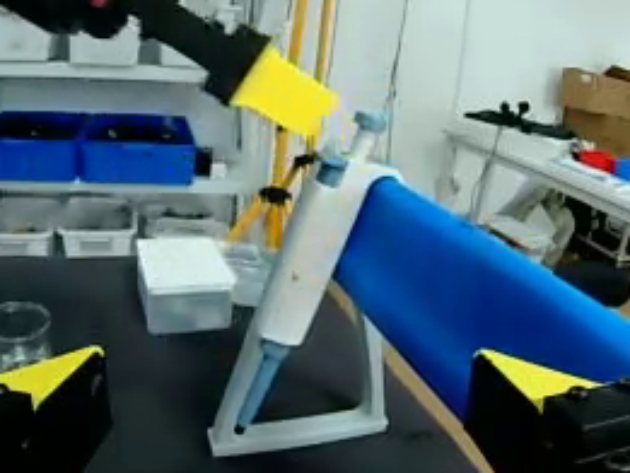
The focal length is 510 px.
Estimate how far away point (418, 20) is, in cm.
259.4
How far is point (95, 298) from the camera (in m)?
0.613
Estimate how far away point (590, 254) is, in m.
2.875
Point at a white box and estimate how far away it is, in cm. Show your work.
Position in the image: (182, 271)
Edge pixels: (141, 287), (235, 282)
Span in pixels = √((235 − 141)² + (287 − 282)²) = 94 px
Real span ≈ 10.8 cm
Distance = focal length × real span / span in pixels = 510 × 10.8 / 94 = 58.6 cm
